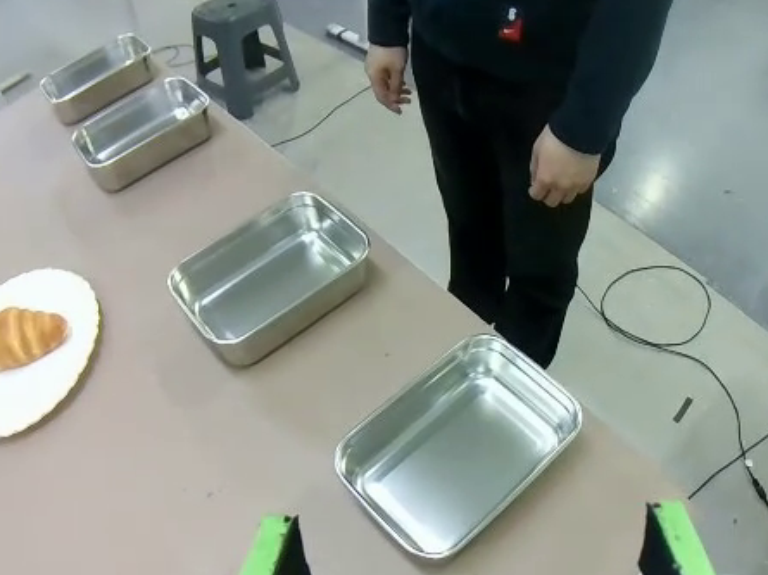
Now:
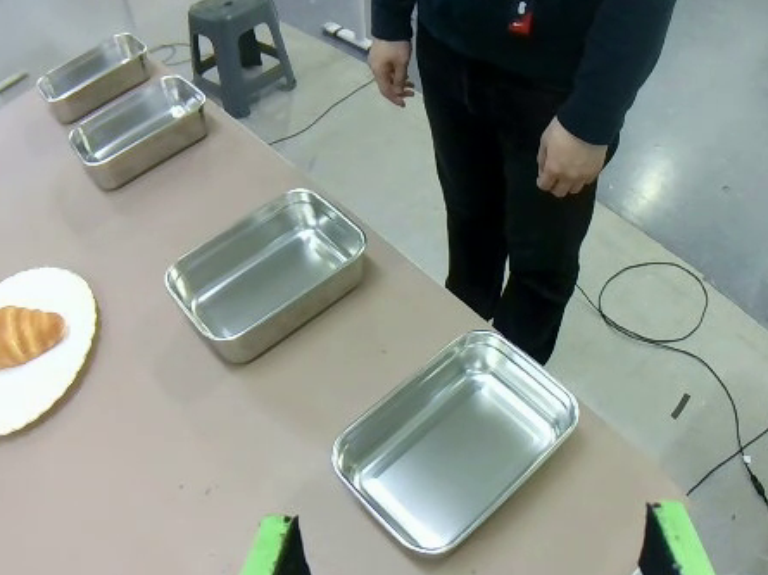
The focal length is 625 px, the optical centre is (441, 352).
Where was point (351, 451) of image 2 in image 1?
[353, 455]
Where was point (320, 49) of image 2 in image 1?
[323, 51]
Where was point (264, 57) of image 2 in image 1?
[268, 59]
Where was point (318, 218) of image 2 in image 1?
[321, 221]
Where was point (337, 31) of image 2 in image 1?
[341, 33]
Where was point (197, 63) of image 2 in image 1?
[201, 64]
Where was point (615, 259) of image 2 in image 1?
[617, 263]
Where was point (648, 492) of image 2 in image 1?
[649, 495]
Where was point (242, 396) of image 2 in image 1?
[245, 399]
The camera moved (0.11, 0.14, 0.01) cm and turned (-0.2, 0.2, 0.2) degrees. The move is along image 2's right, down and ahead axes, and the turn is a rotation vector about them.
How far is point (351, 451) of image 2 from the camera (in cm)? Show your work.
In image 1: (353, 455)
Lens distortion: small
Without the rotation = (353, 455) rotated by (0.2, -0.2, -0.2) degrees = (351, 453)
Disparity in y = 453 - 451 = 2 px, too small to triangulate
Estimated depth ≈ 49.8 cm
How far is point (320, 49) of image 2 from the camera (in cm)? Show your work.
In image 1: (323, 51)
Lens distortion: too large to triangulate
Estimated depth ≈ 250.2 cm
